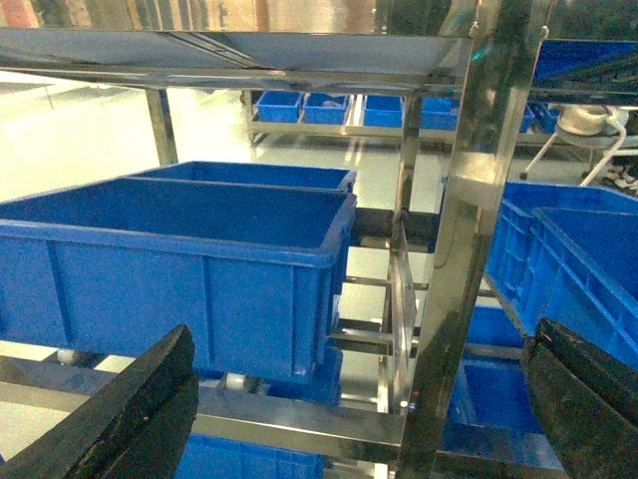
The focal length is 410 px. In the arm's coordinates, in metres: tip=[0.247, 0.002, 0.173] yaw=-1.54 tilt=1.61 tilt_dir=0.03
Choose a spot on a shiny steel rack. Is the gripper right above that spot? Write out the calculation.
Shiny steel rack: at (300, 420)
Going straight down, the gripper lands: below the image
Gap right in the image ~ -0.038 m
Gap up in the image ~ 0.223 m
Image right, in the arm's axes = (cos(yaw), sin(yaw)) = (cos(-1.54), sin(-1.54)) = (0.031, -1.000)
Image up, in the arm's axes = (-sin(yaw), cos(yaw)) = (1.000, 0.031)
Move = gap right * image right + gap up * image up = -0.038 * (0.031, -1.000) + 0.223 * (1.000, 0.031) = (0.222, 0.045) m
Target = tip + move = (0.247, 0.002) + (0.222, 0.045) = (0.469, 0.047) m
Length of the move = sqrt(0.222**2 + 0.045**2) = 0.227 m
Lined up (within 0.02 m)? 0.227 >= 0.02, so no
